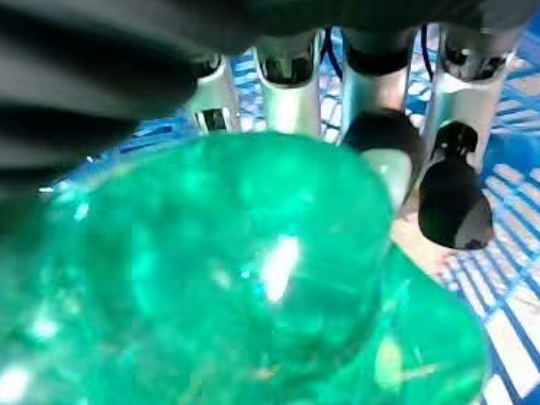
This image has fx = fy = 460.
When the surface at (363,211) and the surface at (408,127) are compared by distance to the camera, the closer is the surface at (363,211).
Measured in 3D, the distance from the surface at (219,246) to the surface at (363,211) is 0.029 metres.
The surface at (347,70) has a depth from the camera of 0.126 metres.
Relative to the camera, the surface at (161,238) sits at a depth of 0.088 metres.
